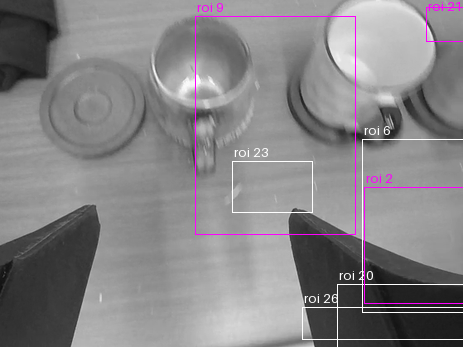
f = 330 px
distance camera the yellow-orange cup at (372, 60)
30.1 cm
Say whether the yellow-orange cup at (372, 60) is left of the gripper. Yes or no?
no
